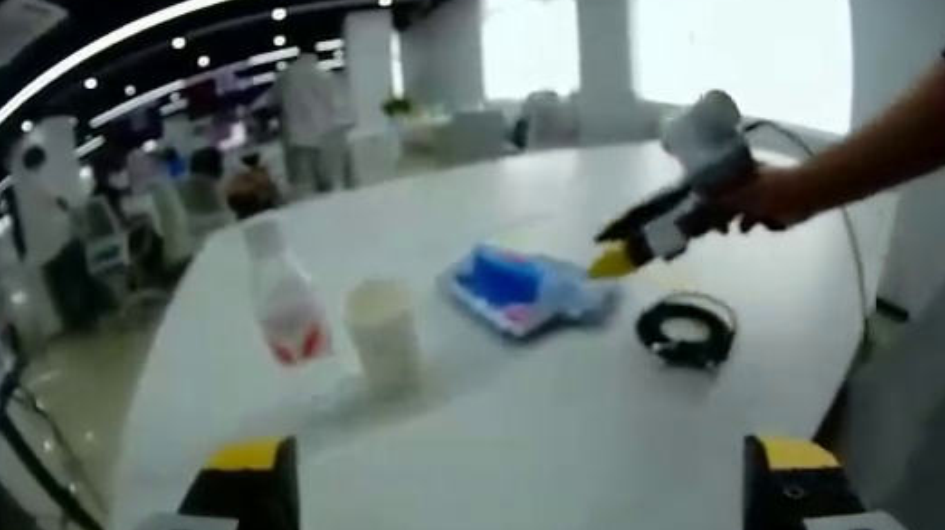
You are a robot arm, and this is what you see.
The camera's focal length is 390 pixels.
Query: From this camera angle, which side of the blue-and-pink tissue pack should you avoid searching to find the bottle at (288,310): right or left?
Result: Right
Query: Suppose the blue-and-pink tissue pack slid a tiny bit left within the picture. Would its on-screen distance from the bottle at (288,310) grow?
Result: No
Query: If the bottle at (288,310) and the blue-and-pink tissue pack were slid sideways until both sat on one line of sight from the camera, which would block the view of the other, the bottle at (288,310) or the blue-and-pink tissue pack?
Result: The bottle
